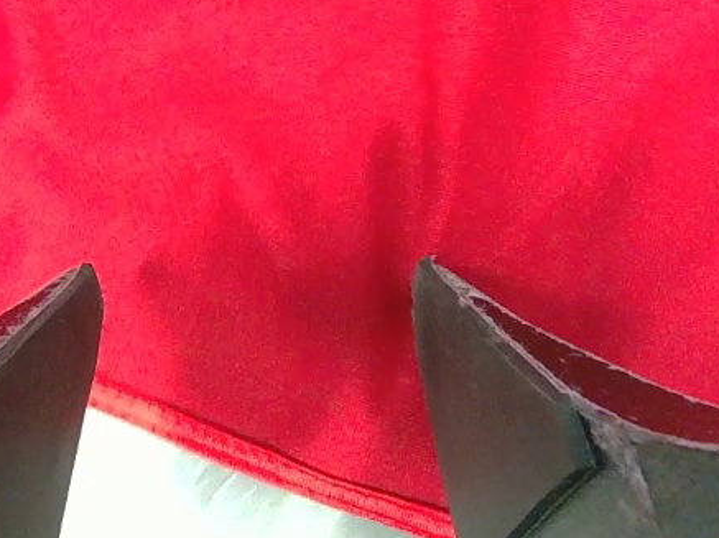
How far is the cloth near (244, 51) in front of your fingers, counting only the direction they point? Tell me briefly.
Approximately 0.046 meters.

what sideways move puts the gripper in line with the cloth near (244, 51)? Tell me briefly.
0.003 meters to the left.

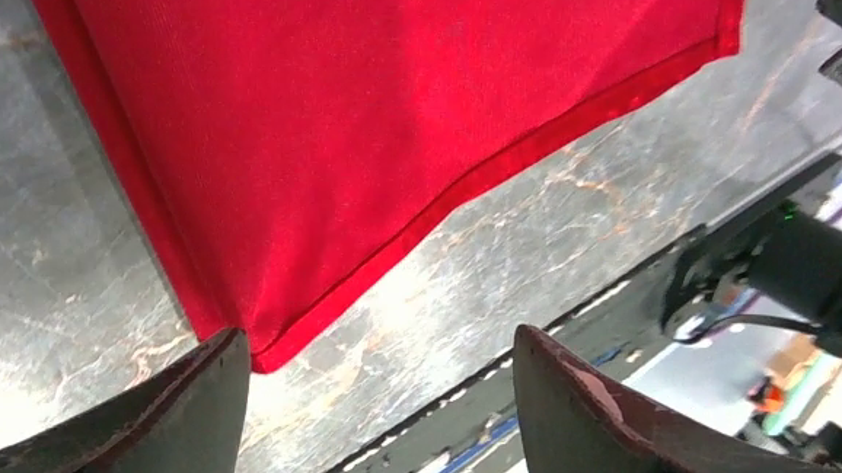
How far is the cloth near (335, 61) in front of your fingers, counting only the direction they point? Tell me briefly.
Approximately 0.057 meters.

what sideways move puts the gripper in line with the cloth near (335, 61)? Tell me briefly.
0.010 meters to the left.

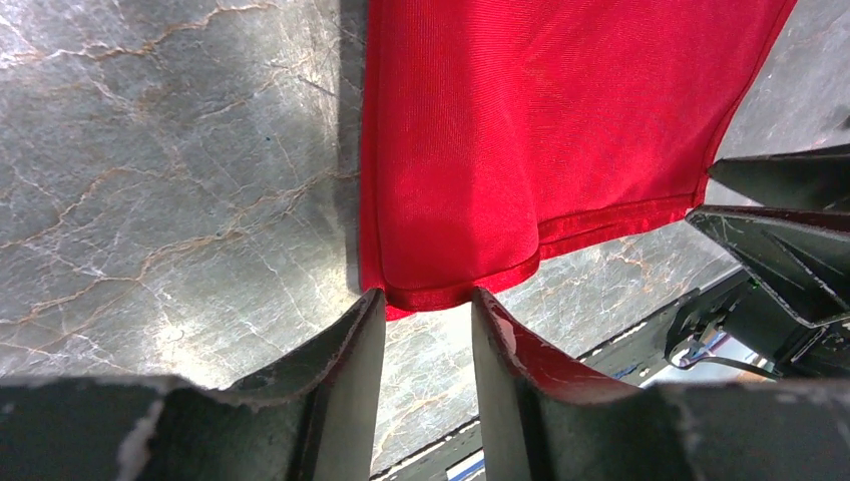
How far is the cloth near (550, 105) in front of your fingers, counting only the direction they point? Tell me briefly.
Approximately 0.069 meters.

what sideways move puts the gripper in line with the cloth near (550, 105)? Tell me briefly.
0.049 meters to the right.

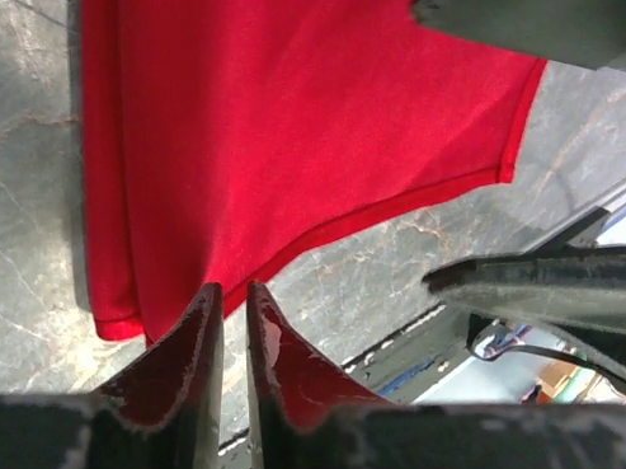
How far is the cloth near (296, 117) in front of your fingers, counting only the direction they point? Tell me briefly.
Approximately 0.061 meters.

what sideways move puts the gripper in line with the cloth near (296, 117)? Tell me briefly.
0.021 meters to the right.

